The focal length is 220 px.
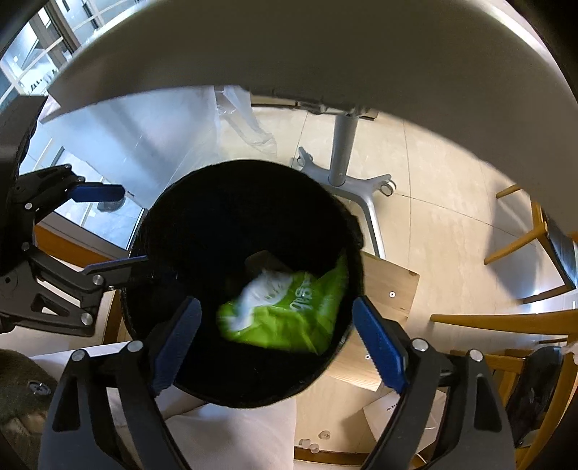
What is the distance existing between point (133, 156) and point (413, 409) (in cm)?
56.7

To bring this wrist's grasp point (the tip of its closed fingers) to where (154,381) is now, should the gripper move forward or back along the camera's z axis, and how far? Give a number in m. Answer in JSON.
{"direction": "back", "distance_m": 0.073}

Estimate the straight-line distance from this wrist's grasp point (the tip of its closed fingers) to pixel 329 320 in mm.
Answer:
58

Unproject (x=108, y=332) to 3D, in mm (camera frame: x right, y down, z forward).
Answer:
(-779, 408, 739)

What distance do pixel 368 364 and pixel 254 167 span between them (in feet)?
1.293

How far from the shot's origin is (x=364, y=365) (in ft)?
1.176

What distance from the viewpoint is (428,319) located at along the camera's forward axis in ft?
2.360

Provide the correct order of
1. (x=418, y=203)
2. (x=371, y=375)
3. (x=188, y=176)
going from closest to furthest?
(x=188, y=176), (x=371, y=375), (x=418, y=203)

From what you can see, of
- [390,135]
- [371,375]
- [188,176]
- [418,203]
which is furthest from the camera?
[390,135]

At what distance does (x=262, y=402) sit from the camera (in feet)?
0.469

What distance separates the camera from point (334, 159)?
2.034 feet

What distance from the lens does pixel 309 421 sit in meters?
0.632

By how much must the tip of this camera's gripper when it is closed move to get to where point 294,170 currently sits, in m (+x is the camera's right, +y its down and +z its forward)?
(0.014, -0.106, 0.073)

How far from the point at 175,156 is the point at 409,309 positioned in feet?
2.130

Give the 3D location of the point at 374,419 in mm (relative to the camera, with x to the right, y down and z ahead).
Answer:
(324, 597, 525)

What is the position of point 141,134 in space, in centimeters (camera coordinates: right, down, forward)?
(-30.1, -23.8, 37.6)

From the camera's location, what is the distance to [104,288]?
0.354ft

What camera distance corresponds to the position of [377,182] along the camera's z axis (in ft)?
2.525

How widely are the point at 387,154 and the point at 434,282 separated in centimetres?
66.2

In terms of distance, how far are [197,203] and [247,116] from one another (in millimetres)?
500

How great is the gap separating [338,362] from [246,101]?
0.702 meters

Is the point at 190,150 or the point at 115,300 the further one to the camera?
the point at 115,300

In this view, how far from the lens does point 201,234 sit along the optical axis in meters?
0.268

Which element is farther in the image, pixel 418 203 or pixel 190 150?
pixel 418 203

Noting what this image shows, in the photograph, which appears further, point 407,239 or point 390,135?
point 390,135

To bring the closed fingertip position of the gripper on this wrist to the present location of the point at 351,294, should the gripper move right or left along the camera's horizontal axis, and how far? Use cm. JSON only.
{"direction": "right", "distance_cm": 5.8}

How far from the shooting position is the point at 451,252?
0.790 m
